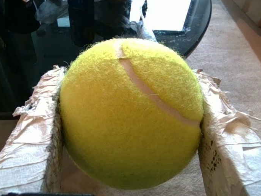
### I want to know how far pixel (157, 19) is from the camera.
Maybe 0.593 metres.

### How far from the camera would you say pixel (218, 38) is?
Around 1.299 metres.

### depth from camera for pixel (209, 31)
I'd estimate 1.324 metres.

